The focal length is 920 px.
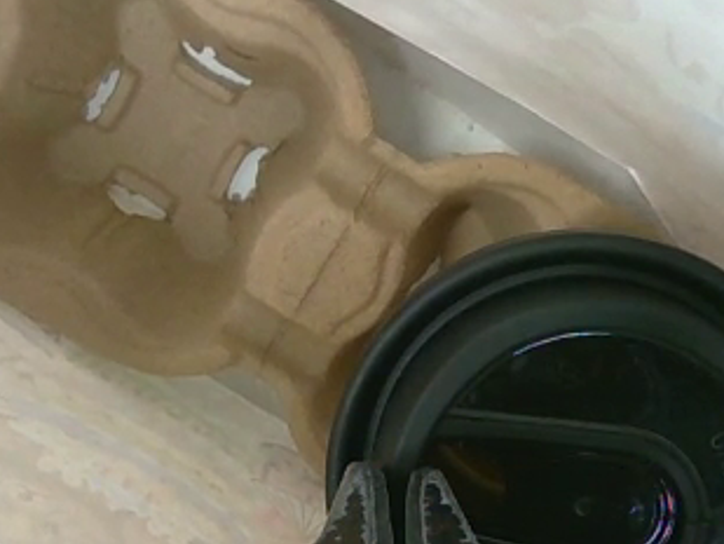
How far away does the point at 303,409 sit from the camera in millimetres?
236

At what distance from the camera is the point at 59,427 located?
203 millimetres

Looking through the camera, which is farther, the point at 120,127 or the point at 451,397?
the point at 120,127

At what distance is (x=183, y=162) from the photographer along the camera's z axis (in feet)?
0.868

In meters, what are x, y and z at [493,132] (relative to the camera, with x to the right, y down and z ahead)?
(0.036, -0.037, 0.253)

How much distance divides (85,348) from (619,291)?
0.145 m

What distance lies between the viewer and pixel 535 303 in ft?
0.482

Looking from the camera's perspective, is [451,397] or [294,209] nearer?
[451,397]

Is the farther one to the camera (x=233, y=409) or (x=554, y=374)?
(x=233, y=409)

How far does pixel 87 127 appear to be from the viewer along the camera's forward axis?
0.262 meters

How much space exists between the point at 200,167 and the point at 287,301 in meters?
0.058

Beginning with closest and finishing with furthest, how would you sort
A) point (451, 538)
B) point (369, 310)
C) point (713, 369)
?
point (451, 538)
point (713, 369)
point (369, 310)

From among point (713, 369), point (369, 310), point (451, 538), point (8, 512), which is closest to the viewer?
point (451, 538)

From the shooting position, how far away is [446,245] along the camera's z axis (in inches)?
9.50

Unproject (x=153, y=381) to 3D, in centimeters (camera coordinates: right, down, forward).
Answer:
(-5.8, 3.1, 25.7)

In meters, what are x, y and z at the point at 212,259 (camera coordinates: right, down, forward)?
(-0.041, -0.003, 0.259)

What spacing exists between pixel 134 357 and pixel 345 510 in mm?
127

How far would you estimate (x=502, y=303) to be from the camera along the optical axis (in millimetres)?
148

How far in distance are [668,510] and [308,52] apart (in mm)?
133

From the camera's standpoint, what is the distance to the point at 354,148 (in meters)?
0.221

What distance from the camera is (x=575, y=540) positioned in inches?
5.95

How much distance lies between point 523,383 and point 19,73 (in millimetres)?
154

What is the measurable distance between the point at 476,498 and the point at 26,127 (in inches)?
6.26
